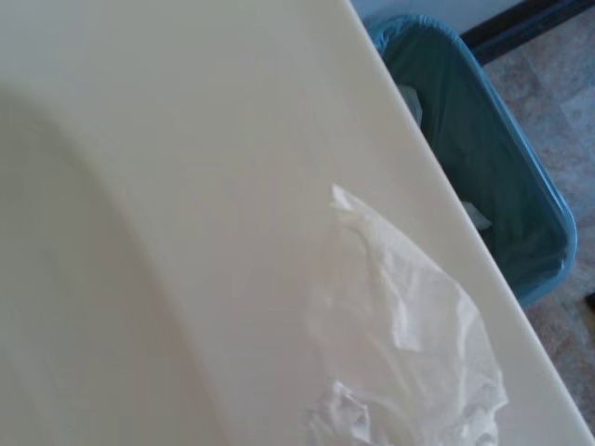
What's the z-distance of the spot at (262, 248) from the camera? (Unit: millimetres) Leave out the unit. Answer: 267
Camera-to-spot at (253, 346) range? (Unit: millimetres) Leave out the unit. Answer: 263
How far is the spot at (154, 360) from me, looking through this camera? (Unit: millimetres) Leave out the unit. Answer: 277
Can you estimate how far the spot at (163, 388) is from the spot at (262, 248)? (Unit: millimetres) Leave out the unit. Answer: 86
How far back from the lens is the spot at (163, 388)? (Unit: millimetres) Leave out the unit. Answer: 276
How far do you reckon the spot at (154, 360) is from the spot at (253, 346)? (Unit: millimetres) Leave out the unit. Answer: 53
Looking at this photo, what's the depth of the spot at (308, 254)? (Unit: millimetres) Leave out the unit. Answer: 267
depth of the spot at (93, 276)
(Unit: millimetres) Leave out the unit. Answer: 283
